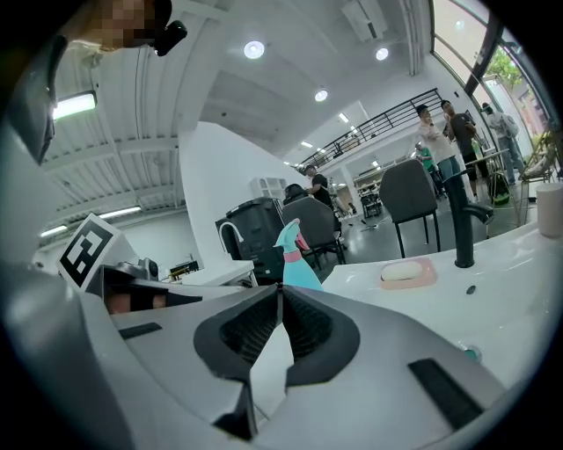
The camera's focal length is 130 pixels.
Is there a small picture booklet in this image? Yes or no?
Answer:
No.
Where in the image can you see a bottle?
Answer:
column 295, row 264
